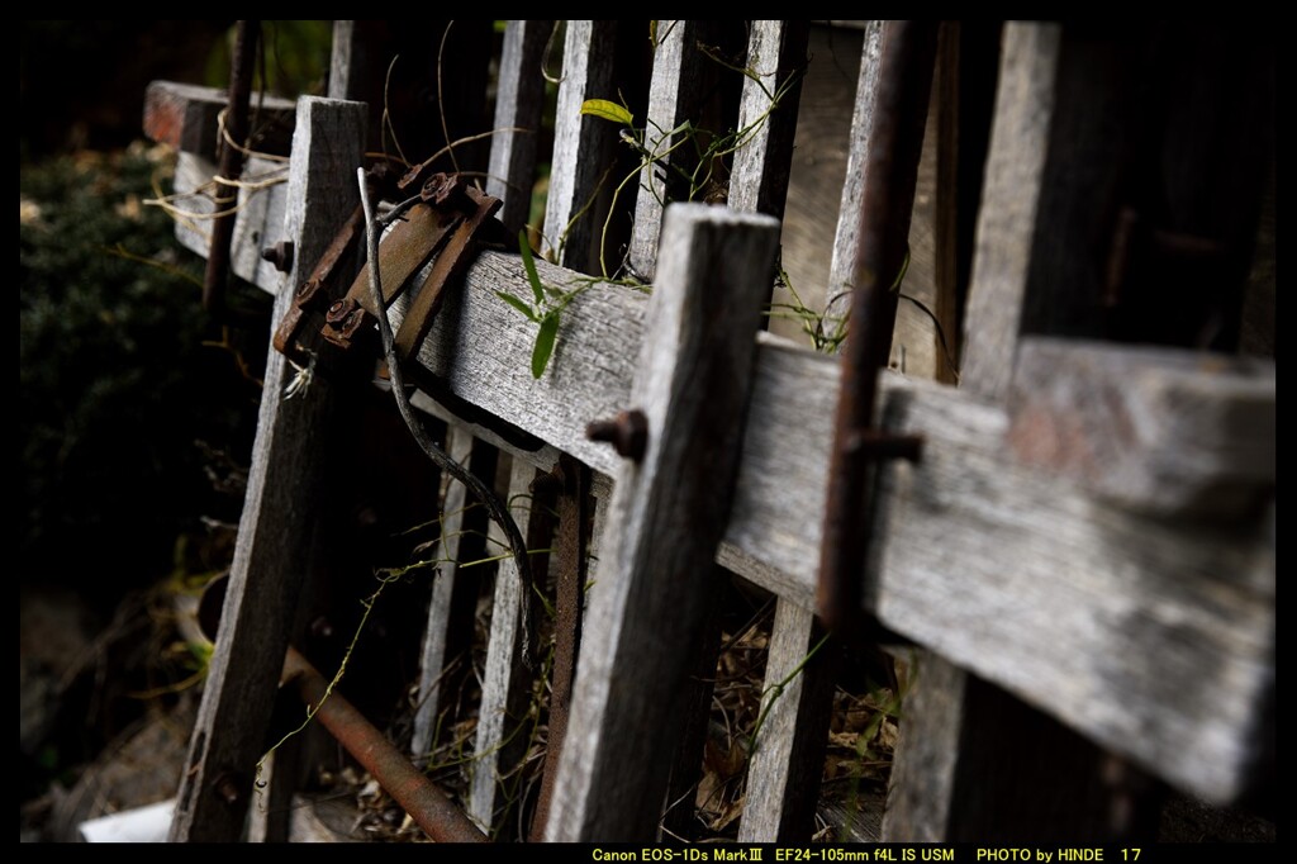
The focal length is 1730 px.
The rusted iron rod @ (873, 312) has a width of 2.2 cm.
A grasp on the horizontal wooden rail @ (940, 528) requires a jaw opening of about 11.2 cm.
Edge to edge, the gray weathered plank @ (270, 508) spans 6.4 cm.
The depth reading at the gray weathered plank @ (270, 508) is 146.6 cm.
